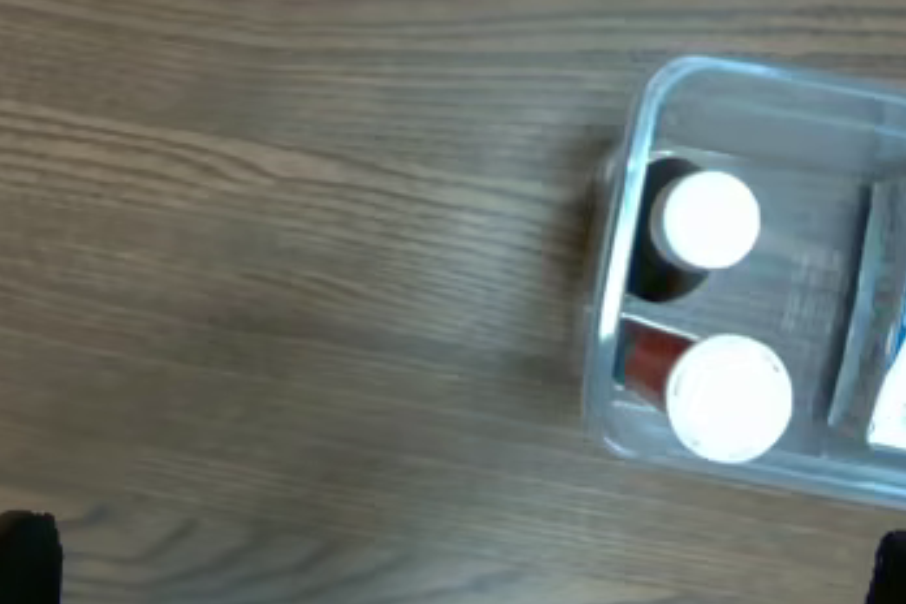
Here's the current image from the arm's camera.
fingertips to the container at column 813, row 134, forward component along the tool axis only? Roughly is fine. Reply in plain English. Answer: Along the gripper's pointing direction, the container at column 813, row 134 lies ahead of the fingertips by 11 inches.
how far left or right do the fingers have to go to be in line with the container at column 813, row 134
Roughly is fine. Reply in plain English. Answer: The lateral shift required before the jaws line up with the container at column 813, row 134 is 6 inches to the right.
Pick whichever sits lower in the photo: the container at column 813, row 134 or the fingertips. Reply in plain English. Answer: The fingertips are lower in the photo.
